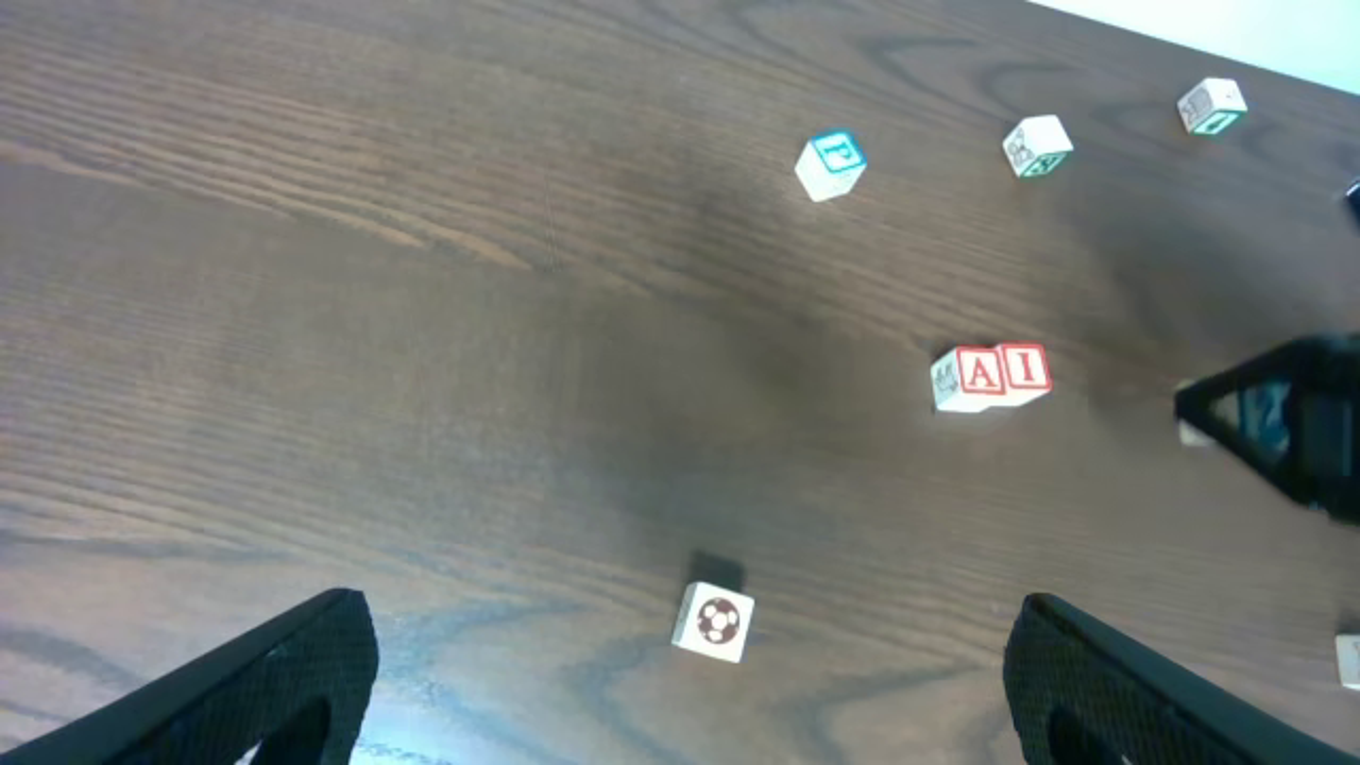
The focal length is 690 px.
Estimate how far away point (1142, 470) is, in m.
0.436
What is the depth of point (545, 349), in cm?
39.3
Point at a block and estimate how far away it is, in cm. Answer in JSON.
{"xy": [715, 608], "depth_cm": 33.2}
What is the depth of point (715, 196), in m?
0.448
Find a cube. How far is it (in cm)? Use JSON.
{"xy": [1035, 145], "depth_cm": 47.8}
